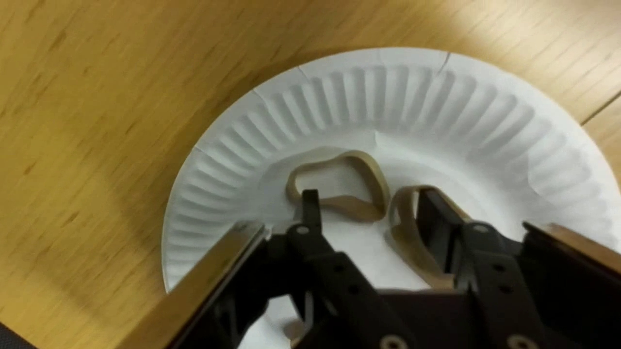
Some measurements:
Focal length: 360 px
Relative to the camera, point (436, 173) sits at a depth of 0.173 metres.
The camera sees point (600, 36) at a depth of 0.147 metres.
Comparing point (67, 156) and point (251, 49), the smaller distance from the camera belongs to point (251, 49).
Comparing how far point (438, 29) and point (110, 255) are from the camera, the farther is point (110, 255).
